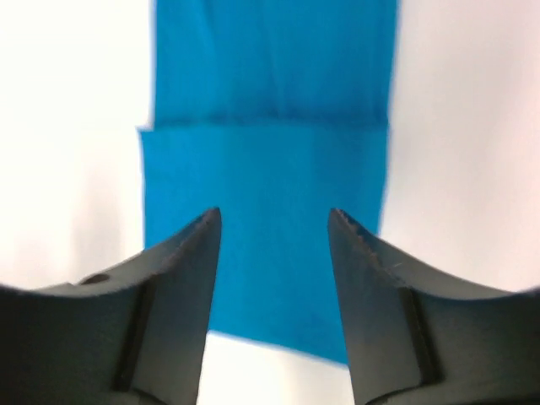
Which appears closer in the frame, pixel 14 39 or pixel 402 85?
pixel 402 85

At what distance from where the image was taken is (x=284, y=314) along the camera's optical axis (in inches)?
11.68

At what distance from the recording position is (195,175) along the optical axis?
12.69 inches

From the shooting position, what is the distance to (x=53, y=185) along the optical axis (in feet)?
1.300

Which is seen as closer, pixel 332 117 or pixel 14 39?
pixel 332 117

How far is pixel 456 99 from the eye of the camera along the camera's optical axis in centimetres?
26.4

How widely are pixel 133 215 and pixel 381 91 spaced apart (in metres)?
0.282

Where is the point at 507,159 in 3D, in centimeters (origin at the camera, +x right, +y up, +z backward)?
(19.1, 2.8, -25.3)

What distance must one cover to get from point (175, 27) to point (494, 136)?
1.025ft

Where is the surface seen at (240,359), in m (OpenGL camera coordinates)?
(-0.026, -0.162, -0.320)

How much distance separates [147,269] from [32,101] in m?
0.442

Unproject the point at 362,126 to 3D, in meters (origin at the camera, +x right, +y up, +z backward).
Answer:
(0.080, 0.060, -0.276)

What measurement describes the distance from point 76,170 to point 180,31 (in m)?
0.201

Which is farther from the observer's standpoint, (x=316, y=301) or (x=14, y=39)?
(x=14, y=39)

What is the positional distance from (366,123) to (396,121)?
2.7 cm

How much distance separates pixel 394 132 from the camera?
0.913 ft

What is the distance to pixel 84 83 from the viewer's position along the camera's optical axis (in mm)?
381

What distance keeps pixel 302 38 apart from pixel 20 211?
0.400 meters

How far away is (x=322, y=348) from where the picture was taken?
0.949 ft

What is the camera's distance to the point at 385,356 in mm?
77

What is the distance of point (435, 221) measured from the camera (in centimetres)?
26.8
